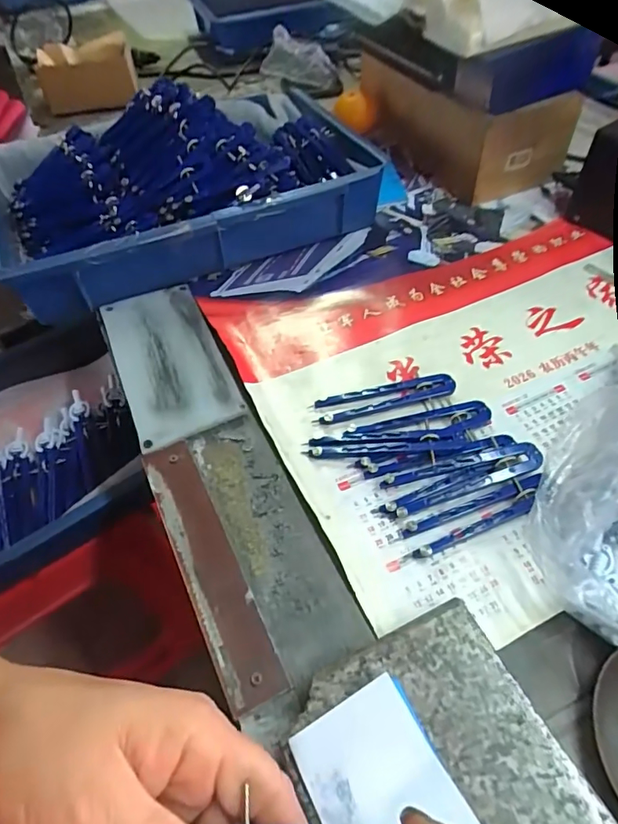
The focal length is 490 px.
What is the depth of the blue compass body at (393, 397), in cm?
42.4
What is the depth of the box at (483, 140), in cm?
67.1
